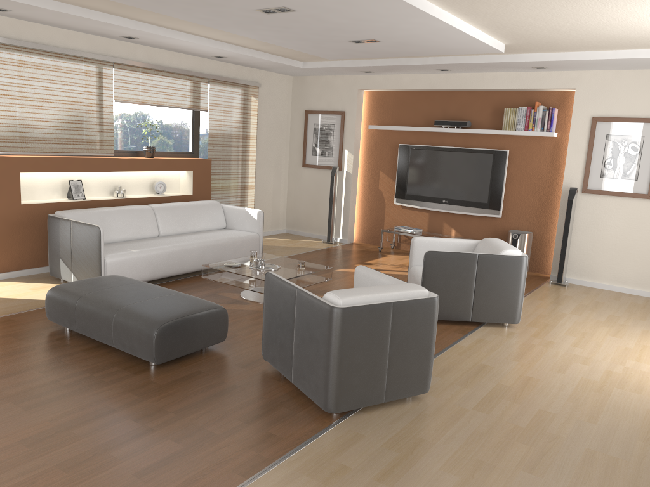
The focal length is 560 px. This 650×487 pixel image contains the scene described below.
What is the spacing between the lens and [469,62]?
6477 mm

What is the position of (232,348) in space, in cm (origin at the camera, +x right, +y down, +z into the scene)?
(-68, 77, 411)

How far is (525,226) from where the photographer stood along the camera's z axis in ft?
24.1

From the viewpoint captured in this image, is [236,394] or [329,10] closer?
[236,394]

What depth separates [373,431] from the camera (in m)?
3.04

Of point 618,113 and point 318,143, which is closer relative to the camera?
point 618,113

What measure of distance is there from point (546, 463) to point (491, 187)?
5.11 meters

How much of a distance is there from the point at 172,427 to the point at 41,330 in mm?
1875

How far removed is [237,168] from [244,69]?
4.63 feet

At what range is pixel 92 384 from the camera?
11.1 feet

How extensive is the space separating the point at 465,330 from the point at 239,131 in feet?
15.4

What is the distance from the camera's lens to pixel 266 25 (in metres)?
4.99

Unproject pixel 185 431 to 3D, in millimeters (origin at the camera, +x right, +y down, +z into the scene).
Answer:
(-724, 978, 2925)

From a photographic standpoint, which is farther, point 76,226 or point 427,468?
point 76,226

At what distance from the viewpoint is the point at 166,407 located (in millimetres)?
3170

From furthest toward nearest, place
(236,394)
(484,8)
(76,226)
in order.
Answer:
(76,226)
(484,8)
(236,394)

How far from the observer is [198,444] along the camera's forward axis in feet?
9.23

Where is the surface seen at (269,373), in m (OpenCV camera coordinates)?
(-0.37, 0.86, 3.71)

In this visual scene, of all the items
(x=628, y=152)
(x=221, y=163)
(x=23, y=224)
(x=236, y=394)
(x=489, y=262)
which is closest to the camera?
(x=236, y=394)

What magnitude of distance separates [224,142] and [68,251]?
10.2 feet

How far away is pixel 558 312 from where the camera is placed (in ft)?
18.3

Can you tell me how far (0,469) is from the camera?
8.24ft

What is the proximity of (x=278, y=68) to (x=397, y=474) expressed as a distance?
21.5 ft
